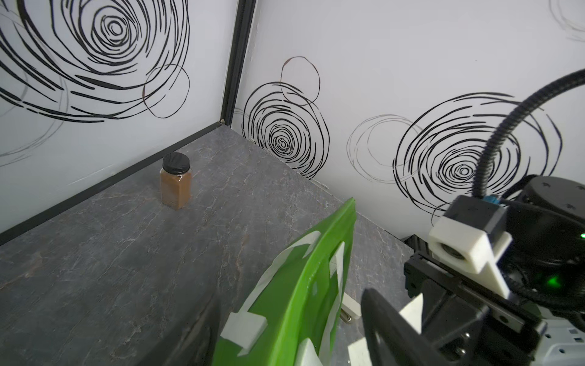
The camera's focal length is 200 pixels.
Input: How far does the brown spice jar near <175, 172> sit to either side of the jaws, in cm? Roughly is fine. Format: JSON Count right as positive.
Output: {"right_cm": -20}
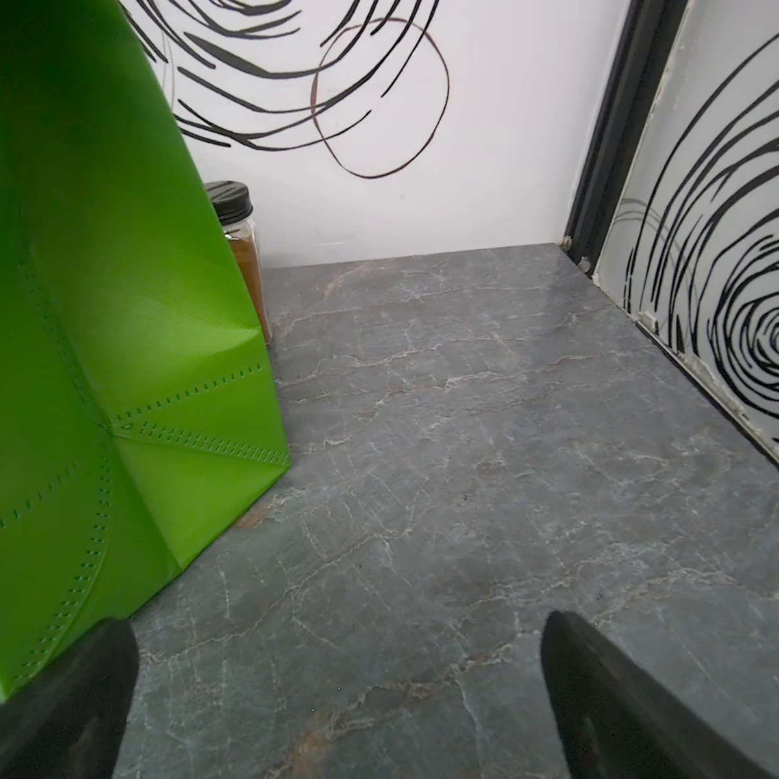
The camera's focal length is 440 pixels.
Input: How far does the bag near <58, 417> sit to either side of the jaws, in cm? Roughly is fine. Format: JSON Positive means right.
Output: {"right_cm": -9}
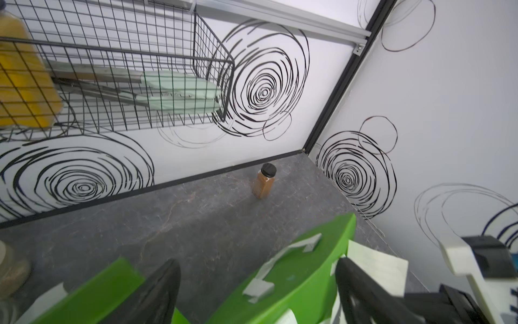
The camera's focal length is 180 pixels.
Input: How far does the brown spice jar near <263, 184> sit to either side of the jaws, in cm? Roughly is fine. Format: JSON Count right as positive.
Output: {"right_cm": 2}
